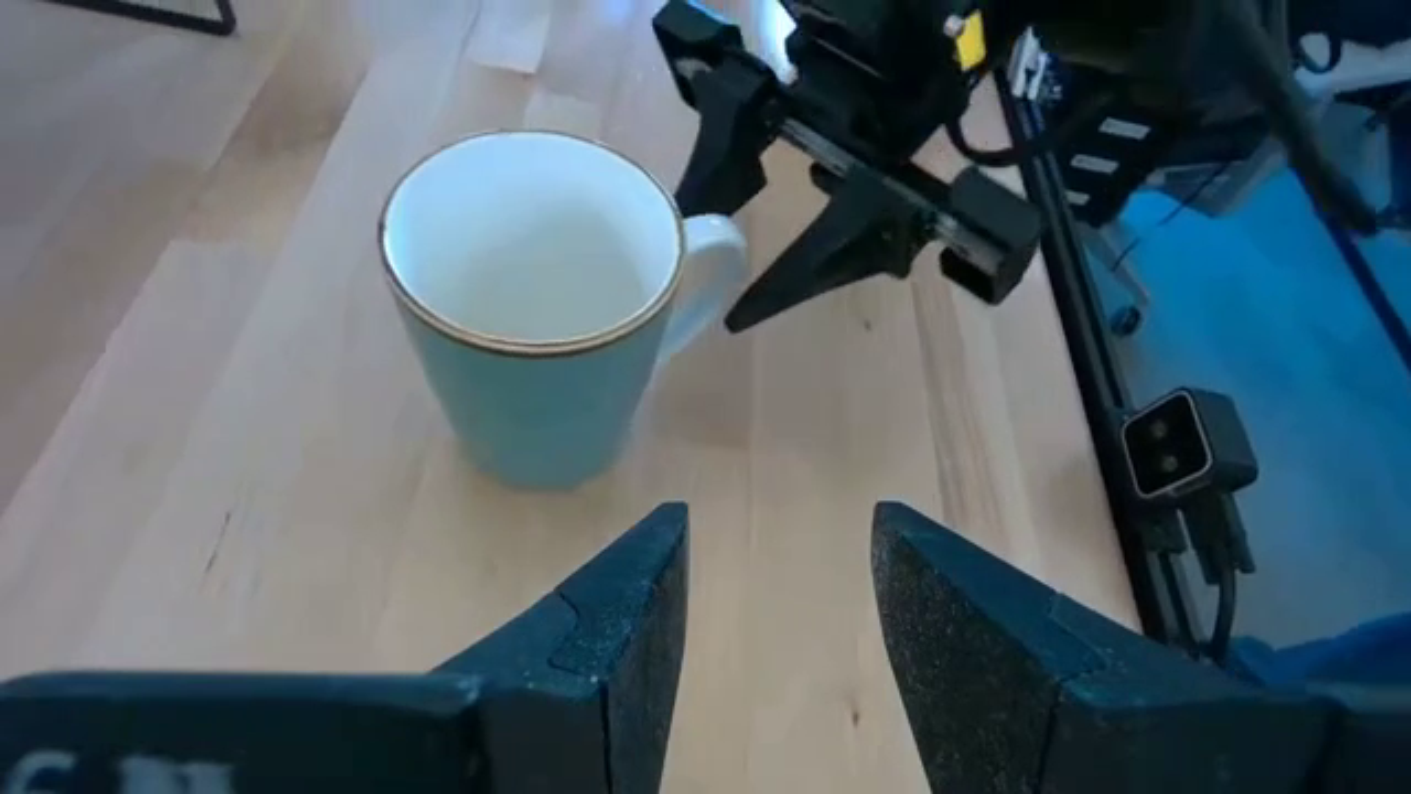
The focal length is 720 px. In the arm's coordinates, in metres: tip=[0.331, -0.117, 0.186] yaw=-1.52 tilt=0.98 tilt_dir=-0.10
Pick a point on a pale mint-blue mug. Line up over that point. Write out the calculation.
Pale mint-blue mug: at (541, 243)
Where the gripper would land: (627, 749)
Error right in the picture ≈ -0.051 m
Error up in the picture ≈ 0.132 m
Picture right, in the arm's axes = (cos(yaw), sin(yaw)) = (cos(-1.52), sin(-1.52)) = (0.051, -0.999)
Picture up, in the arm's axes = (-sin(yaw), cos(yaw)) = (0.999, 0.051)
Move = error right * picture right + error up * picture up = -0.051 * (0.051, -0.999) + 0.132 * (0.999, 0.051) = (0.129, 0.058) m
Target = tip + move = (0.331, -0.117) + (0.129, 0.058) = (0.460, -0.059) m
Distance to move = sqrt(0.129^2 + 0.058^2) = 0.141 m
Already lined up (within 0.02 m)? 0.141 >= 0.02, so no
